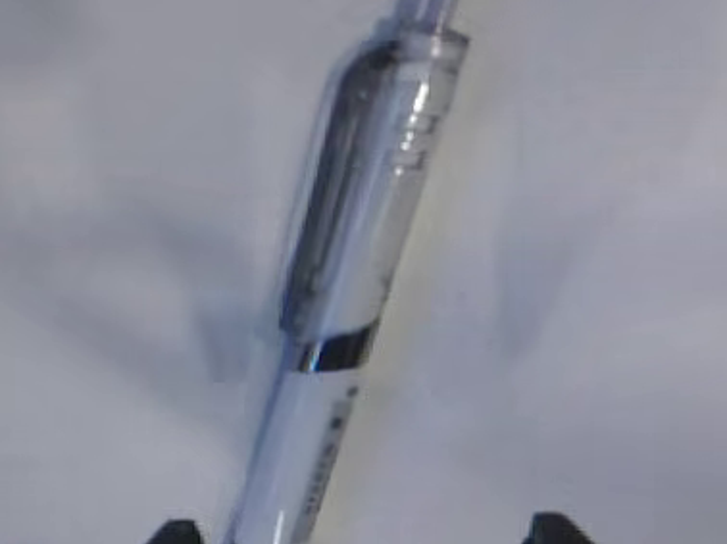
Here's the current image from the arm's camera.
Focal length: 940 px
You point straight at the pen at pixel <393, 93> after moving 0.006 m to the right and 0.051 m up.
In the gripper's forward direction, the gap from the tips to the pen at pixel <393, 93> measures 0.035 m.
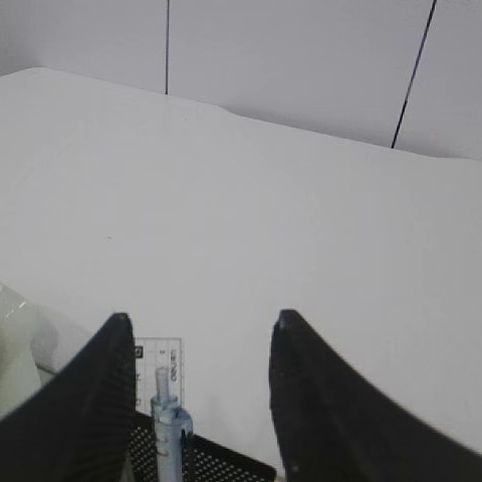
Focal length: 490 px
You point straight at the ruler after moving 0.018 m to the left and 0.060 m down.
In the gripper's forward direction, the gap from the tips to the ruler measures 0.064 m.
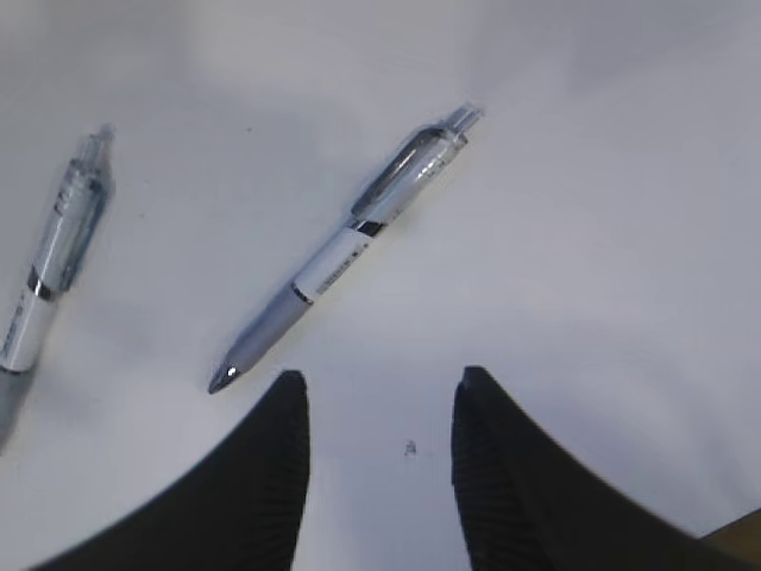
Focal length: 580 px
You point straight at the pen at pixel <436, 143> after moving 0.024 m to the right and 0.025 m up.
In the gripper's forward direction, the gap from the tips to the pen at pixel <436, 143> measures 0.110 m.
